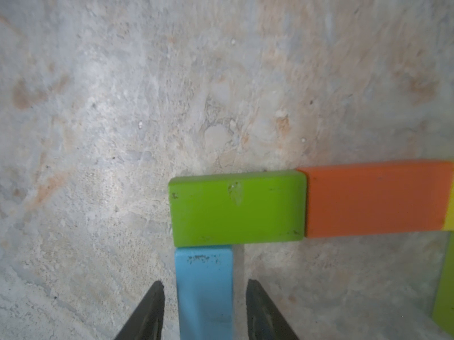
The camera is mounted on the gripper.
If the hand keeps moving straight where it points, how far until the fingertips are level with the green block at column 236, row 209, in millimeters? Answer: Projected onto the approach axis, the distance from the fingertips to the green block at column 236, row 209 comes to 9 millimeters.
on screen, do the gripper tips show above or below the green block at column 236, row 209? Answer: In the 2D image, the gripper tips are below the green block at column 236, row 209.
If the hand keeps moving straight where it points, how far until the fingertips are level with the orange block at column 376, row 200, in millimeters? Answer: Projected onto the approach axis, the distance from the fingertips to the orange block at column 376, row 200 comes to 10 millimeters.
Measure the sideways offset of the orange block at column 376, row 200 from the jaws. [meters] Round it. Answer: To be in line with the orange block at column 376, row 200, the fingertips should slide 0.08 meters to the right.
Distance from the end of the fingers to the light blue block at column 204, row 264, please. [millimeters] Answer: Distance from the claw tips to the light blue block at column 204, row 264 is estimated at 13 millimeters.
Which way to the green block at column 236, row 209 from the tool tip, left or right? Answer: Relative to the end effector, the green block at column 236, row 209 falls on the right.
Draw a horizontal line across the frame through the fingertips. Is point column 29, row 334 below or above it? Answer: Point column 29, row 334 appears below the fingertips in the frame.
